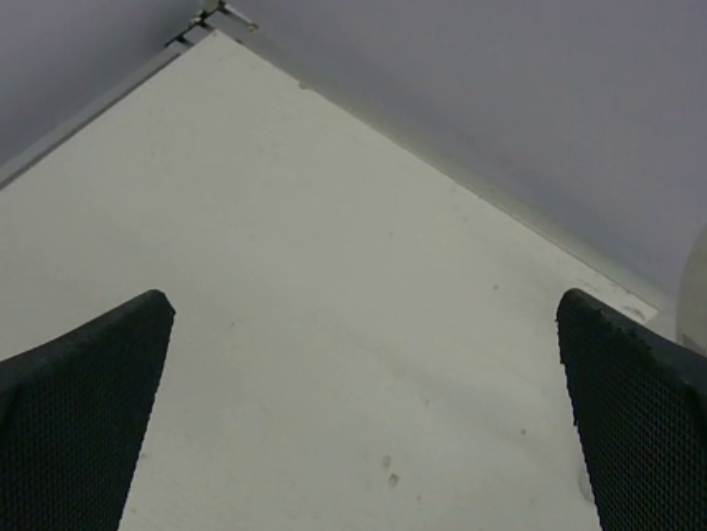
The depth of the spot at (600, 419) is 0.120m.
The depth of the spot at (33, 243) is 0.406m.
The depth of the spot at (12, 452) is 0.097m.
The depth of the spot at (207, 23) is 0.576m.
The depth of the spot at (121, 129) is 0.469m.
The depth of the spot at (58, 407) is 0.109m.
